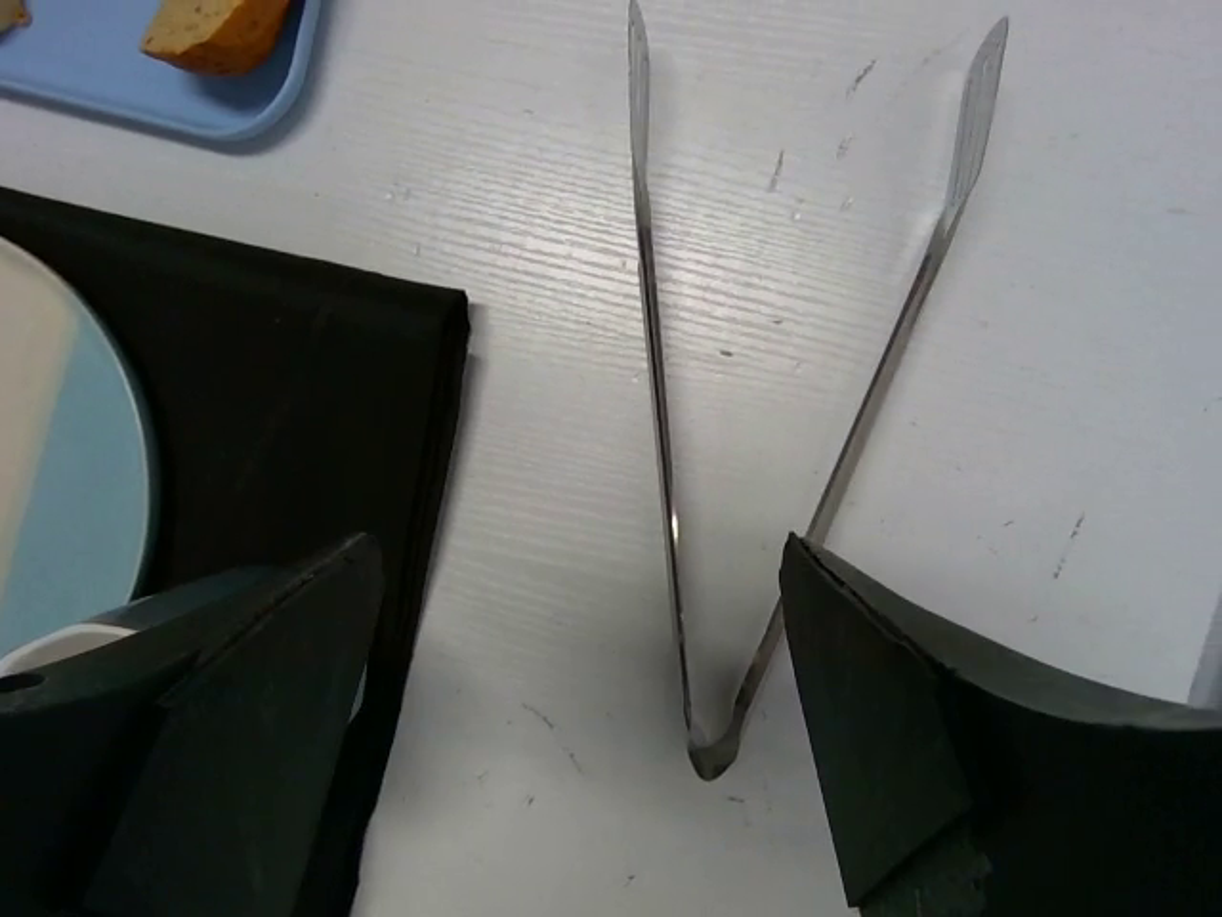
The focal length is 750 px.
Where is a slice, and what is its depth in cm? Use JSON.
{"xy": [205, 37], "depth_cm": 25.6}
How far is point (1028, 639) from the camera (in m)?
0.274
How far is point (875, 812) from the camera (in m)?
0.098
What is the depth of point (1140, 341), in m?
0.262
